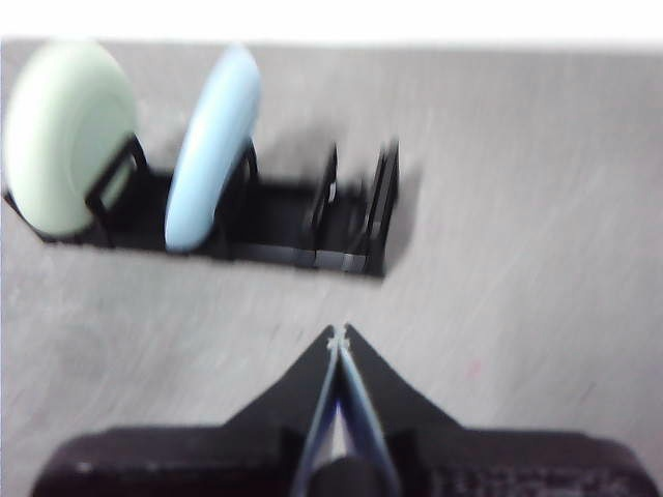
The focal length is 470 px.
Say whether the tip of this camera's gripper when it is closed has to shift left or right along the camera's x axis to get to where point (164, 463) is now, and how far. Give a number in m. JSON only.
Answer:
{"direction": "left", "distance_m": 0.019}

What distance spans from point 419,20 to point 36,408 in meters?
0.710

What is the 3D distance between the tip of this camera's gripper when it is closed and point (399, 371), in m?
0.294

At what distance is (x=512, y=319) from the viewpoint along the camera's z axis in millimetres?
429

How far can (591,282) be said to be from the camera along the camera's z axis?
443 millimetres

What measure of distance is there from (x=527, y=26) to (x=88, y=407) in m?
0.750

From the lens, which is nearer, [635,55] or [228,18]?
[635,55]

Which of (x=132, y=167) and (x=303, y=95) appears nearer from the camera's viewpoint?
(x=132, y=167)

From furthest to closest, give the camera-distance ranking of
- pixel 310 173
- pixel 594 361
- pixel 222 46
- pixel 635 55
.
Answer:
pixel 222 46 → pixel 635 55 → pixel 310 173 → pixel 594 361

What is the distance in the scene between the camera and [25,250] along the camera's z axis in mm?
545

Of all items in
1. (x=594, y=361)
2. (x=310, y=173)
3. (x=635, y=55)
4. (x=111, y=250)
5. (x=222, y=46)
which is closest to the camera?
(x=594, y=361)

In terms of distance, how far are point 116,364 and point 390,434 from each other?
0.434 m

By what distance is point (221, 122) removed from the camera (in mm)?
371

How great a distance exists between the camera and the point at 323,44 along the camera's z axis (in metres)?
0.763

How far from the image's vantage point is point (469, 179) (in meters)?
0.547

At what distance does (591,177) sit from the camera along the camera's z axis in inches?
20.77

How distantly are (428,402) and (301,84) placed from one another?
0.678m

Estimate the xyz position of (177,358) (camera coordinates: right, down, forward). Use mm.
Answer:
(-152, 105, 439)

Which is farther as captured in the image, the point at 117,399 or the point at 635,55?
the point at 635,55

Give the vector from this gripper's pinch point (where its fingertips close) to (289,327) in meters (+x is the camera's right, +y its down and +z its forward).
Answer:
(-0.048, 0.052, 0.314)

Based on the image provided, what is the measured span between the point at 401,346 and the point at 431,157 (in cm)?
25.9

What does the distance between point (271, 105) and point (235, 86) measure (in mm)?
307

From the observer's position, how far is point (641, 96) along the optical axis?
1.983ft

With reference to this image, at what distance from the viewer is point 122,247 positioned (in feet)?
1.724

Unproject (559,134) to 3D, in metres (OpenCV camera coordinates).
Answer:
(0.271, -0.139, 0.578)

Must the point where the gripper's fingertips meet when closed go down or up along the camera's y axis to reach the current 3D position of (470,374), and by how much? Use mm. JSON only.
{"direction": "down", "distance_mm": 83}

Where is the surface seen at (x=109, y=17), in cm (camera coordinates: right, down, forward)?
(-41.0, -41.0, 83.3)
